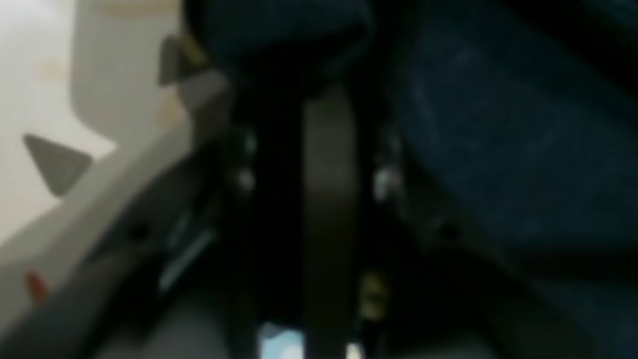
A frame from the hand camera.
The camera sees the spot at pixel (5, 67) at a depth of 0.101 meters.
Taking depth into account, the spot at pixel (168, 248) and the spot at pixel (328, 236) are 0.024 meters apart.
The depth of the spot at pixel (476, 20) is 0.137 meters.
From the lens, the spot at pixel (328, 236) is about 0.095 meters away.
The distance separating the spot at pixel (384, 318) and the spot at pixel (61, 228) is roughly 0.052 meters.
